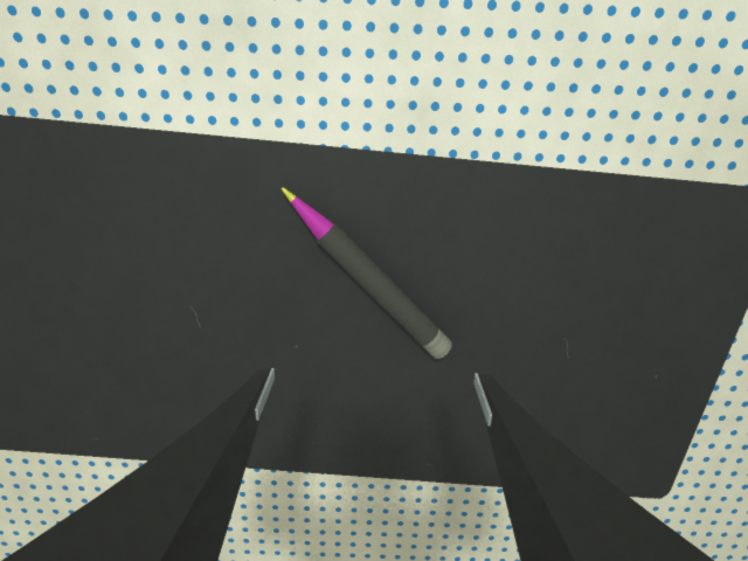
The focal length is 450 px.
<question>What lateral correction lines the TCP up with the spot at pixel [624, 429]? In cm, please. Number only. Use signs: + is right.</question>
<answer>17</answer>
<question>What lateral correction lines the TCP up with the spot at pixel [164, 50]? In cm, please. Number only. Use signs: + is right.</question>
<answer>-11</answer>
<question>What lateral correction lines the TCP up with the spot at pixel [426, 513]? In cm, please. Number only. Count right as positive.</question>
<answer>4</answer>
